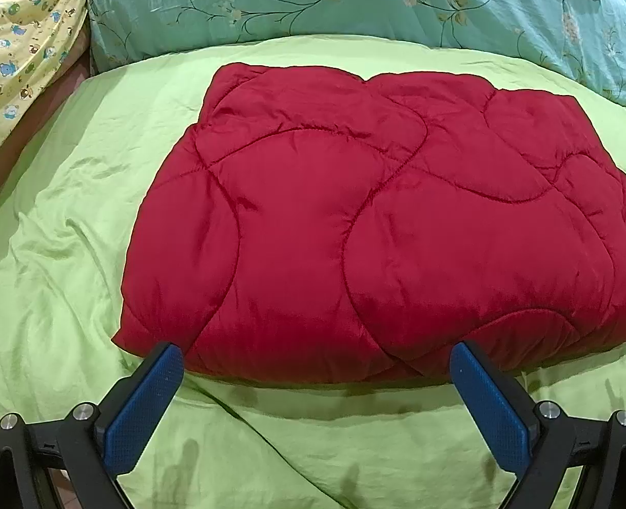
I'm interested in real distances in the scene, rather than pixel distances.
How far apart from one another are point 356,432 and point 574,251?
19.1cm

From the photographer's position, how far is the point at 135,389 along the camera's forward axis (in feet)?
0.26

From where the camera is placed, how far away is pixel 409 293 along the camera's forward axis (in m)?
0.15

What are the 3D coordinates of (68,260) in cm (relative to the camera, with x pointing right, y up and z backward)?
(-26.5, -0.7, -26.9)

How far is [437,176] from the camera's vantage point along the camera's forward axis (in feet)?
0.62

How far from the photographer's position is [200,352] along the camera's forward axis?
0.17 meters

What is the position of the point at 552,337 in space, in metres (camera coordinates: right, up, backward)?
(0.150, -0.053, -0.153)

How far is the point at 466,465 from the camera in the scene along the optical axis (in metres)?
0.17

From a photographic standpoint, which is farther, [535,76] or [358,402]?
[535,76]

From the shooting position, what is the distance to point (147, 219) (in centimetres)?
19.0

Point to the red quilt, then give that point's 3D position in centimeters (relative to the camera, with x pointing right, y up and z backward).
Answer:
(383, 228), at (3.9, 1.4, -17.2)

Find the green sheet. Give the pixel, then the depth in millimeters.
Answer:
[50,264], 258 millimeters

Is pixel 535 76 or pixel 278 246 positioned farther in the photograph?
pixel 535 76

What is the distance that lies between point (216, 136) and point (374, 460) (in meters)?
0.27

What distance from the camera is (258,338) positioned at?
15.9 cm

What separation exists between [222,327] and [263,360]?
28 mm

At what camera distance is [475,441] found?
17.6 cm

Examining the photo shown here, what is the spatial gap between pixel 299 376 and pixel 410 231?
0.10 m

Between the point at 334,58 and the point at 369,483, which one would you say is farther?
the point at 334,58
